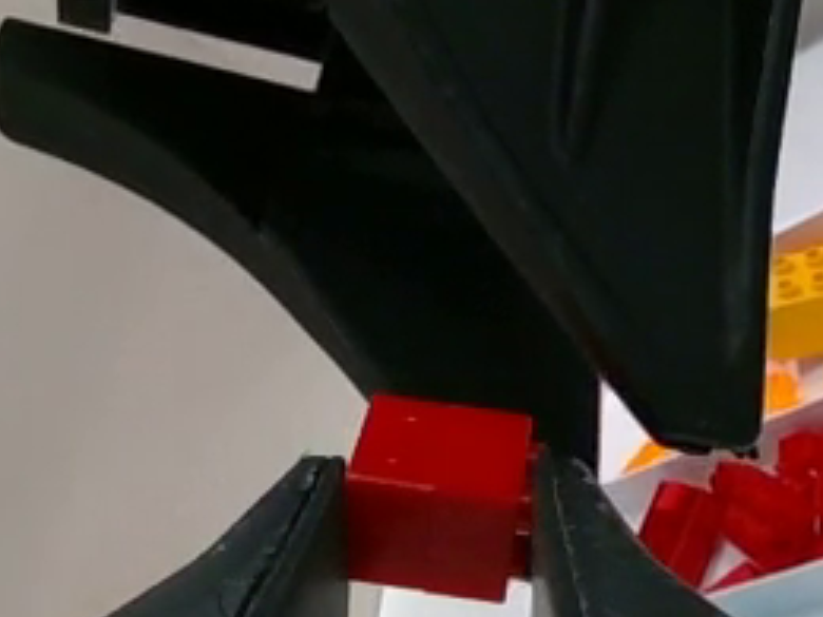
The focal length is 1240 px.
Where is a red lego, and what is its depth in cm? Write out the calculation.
Position in the image: (435, 473)
Opposite edges: (424, 589), (452, 405)
Size in pixels = √((452 - 424)² + (589 - 405)²) = 186 px
Physical size ≈ 2.1 cm
Distance from the camera = focal length × physical size / size in pixels = 1240 × 2.1 / 186 = 14.0 cm
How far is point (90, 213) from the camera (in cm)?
72.8
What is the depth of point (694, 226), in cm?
14.0
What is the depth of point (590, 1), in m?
0.145
